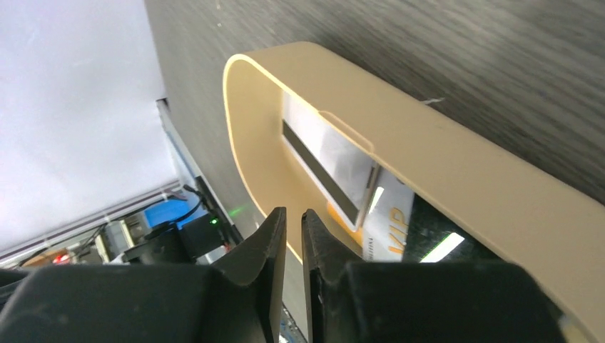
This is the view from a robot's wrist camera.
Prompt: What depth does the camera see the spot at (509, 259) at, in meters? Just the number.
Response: 0.071

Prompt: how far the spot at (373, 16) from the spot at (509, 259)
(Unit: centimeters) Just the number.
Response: 9.9

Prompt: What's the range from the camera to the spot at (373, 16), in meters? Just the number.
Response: 0.122

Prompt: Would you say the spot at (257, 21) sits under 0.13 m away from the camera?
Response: no

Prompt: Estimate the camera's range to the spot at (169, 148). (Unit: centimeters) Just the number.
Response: 74.9

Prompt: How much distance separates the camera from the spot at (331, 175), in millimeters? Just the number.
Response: 165

